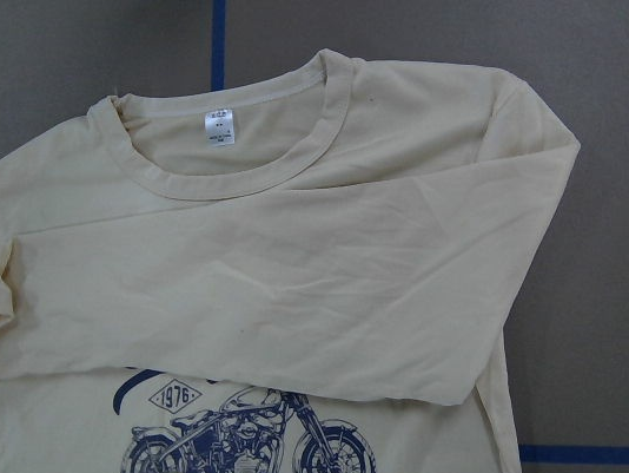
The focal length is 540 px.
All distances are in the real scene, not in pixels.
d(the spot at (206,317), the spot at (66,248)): 0.127 m
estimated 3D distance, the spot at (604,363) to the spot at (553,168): 0.118 m
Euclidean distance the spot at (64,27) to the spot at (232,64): 0.153 m
